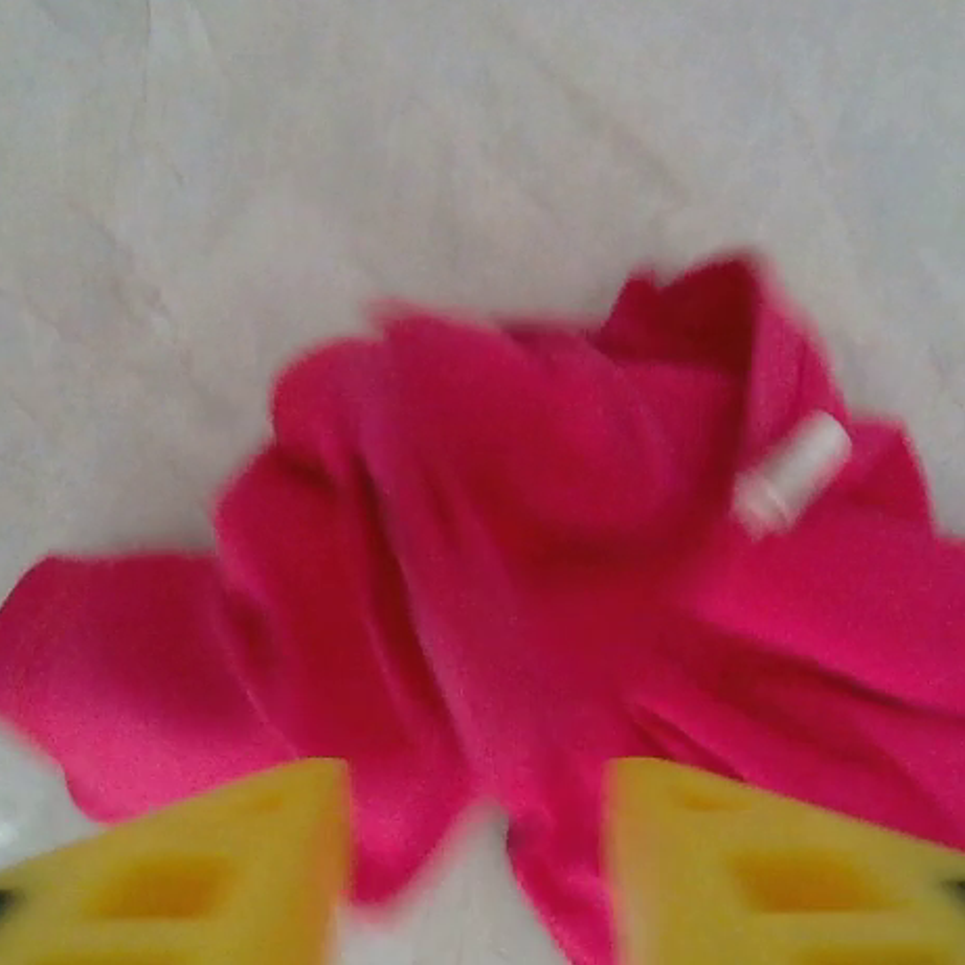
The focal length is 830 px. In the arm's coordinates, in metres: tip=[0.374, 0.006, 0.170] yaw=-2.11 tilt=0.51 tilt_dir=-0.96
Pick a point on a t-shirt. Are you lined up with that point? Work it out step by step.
T-shirt: at (547, 614)
Spot straight below the gripper: (369, 632)
Error right in the image ≈ 0.048 m
Error up in the image ≈ 0.003 m
Image right, in the arm's axes = (cos(yaw), sin(yaw)) = (cos(-2.11), sin(-2.11)) = (-0.513, -0.858)
Image up, in the arm's axes = (-sin(yaw), cos(yaw)) = (0.858, -0.513)
Move = error right × image right + error up × image up = 0.048 × (-0.513, -0.858) + 0.003 × (0.858, -0.513) = (-0.022, -0.043) m
New position = tip + move = (0.374, 0.006) + (-0.022, -0.043) = (0.352, -0.037) m
Length of the move = √((-0.022)² + (-0.043)²) = 0.048 m
Lined up (within 0.02 m)? 0.048 ≥ 0.02, so no
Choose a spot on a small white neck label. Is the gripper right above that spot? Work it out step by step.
Small white neck label: at (792, 472)
Spot straight below the gripper: (369, 632)
Error right in the image ≈ 0.118 m
Error up in the image ≈ 0.041 m
Image right, in the arm's axes = (cos(yaw), sin(yaw)) = (cos(-2.11), sin(-2.11)) = (-0.513, -0.858)
Image up, in the arm's axes = (-sin(yaw), cos(yaw)) = (0.858, -0.513)
Move = error right × image right + error up × image up = 0.118 × (-0.513, -0.858) + 0.041 × (0.858, -0.513) = (-0.025, -0.122) m
New position = tip + move = (0.374, 0.006) + (-0.025, -0.122) = (0.349, -0.116) m
Length of the move = √((-0.025)² + (-0.122)²) = 0.125 m
Lined up (within 0.02 m)? 0.125 ≥ 0.02, so no
